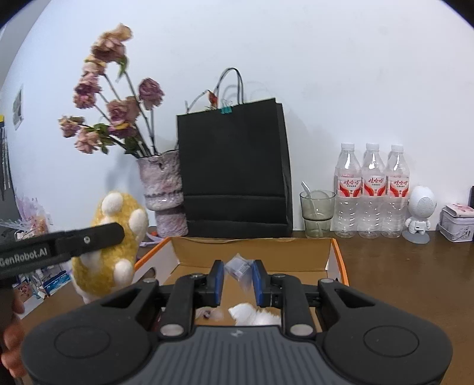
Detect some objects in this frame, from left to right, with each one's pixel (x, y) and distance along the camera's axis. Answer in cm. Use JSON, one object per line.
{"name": "dried pink flower", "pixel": [70, 126], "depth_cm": 46.4}
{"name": "dried pink flower", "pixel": [84, 97], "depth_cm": 41.5}
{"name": "dried pink flower", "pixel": [87, 142], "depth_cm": 43.3}
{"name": "dried pink flower", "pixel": [92, 64], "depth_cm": 35.6}
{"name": "dried pink flower", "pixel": [120, 112], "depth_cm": 39.4}
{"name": "dried pink flower", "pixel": [126, 129], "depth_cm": 42.5}
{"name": "dried pink flower", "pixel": [150, 92], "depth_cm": 39.1}
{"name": "black paper bag", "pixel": [235, 170], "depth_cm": 46.8}
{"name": "orange cardboard box", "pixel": [310, 260], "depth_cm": 37.9}
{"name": "glass cup", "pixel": [317, 209], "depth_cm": 47.0}
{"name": "clear plastic bottle", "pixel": [347, 176], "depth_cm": 43.9}
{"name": "clear plastic bottle", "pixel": [369, 215], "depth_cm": 45.5}
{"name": "clear plastic bottle", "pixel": [397, 171], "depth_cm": 39.6}
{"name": "white robot figurine", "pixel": [422, 204], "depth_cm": 37.3}

